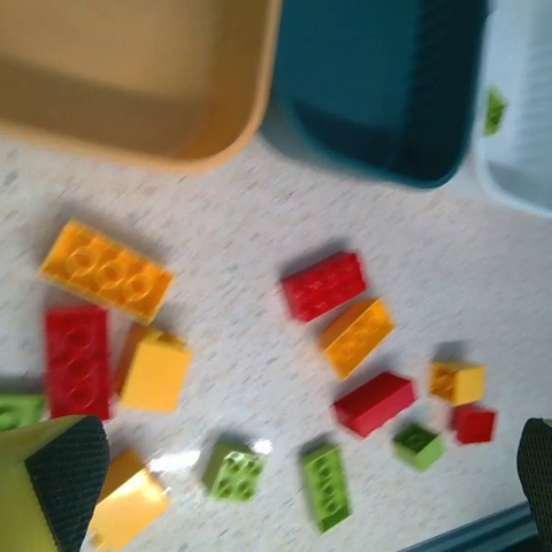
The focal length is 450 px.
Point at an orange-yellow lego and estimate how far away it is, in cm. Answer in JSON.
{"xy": [153, 365], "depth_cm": 25.0}
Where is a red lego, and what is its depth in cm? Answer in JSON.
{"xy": [327, 284], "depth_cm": 32.4}
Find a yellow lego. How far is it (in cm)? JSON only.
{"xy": [90, 265], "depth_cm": 23.9}
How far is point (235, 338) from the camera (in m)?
0.309
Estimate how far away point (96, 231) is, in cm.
25.8
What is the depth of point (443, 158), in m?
0.331
